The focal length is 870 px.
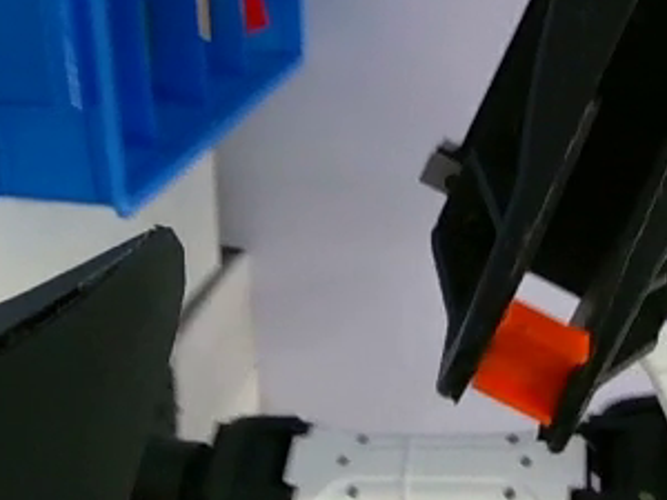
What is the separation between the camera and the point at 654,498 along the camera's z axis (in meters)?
0.503

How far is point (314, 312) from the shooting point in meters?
0.916

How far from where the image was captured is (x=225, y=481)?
60.7 cm

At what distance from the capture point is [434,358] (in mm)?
911

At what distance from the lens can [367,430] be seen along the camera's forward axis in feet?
3.166

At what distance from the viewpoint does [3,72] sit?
1.512 feet

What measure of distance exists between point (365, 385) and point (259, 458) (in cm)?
34.4

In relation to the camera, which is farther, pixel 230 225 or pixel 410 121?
pixel 230 225

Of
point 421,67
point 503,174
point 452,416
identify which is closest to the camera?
point 503,174

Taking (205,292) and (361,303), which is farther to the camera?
(361,303)

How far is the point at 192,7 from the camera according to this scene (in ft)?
1.950

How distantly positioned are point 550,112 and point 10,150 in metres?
0.364

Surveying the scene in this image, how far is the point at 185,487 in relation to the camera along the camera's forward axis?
2.050ft

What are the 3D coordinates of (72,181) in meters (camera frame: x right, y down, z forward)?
(-0.133, -0.037, 0.470)

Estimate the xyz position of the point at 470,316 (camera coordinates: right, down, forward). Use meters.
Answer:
(0.027, 0.013, 0.168)

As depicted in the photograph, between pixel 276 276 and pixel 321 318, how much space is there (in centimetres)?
6.4

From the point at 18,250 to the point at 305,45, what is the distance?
35.5 centimetres

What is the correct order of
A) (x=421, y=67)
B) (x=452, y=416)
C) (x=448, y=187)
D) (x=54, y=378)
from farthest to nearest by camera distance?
(x=452, y=416)
(x=421, y=67)
(x=448, y=187)
(x=54, y=378)

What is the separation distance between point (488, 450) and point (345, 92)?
1.229 feet

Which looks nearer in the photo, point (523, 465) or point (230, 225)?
point (523, 465)

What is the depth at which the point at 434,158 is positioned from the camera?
0.808ft

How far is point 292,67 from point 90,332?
63.4cm

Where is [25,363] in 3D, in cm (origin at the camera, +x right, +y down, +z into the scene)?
(-3.4, 1.2, 10.4)
